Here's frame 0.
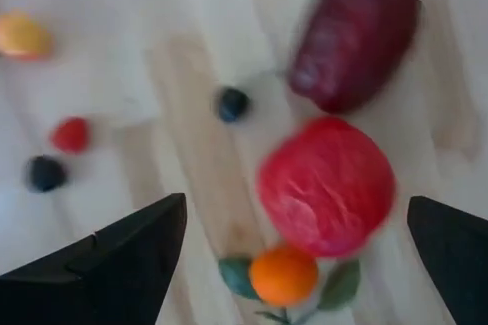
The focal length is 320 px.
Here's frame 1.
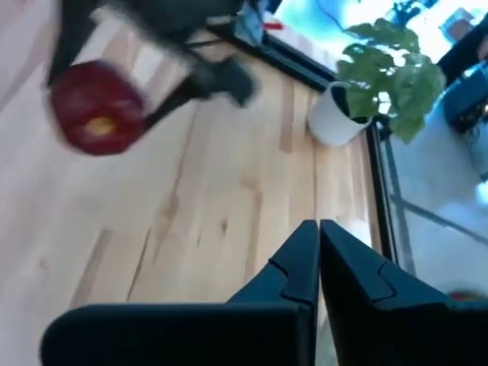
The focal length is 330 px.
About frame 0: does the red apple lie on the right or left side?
right

